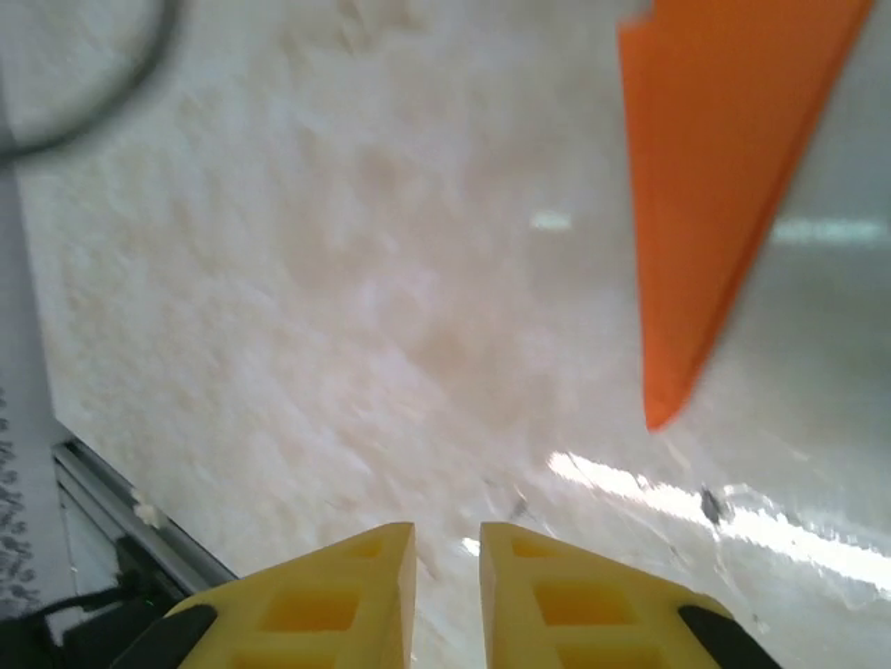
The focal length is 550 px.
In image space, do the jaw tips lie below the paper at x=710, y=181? Yes.
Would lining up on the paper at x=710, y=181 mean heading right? yes
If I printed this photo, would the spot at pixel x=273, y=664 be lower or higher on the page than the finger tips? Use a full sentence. The spot at pixel x=273, y=664 is lower in the photo.
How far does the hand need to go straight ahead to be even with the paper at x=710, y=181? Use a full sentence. In the pointing direction, the distance still to close between the jaws and the paper at x=710, y=181 is 2.1 inches.
